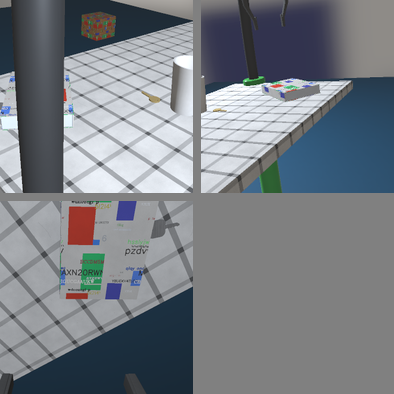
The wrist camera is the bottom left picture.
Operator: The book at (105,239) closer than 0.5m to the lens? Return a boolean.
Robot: true
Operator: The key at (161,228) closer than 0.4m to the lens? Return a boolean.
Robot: true
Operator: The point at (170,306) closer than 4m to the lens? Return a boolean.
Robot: true
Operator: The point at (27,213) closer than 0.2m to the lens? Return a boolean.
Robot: false
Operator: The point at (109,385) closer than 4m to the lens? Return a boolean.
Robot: true
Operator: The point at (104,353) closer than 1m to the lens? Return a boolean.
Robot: false
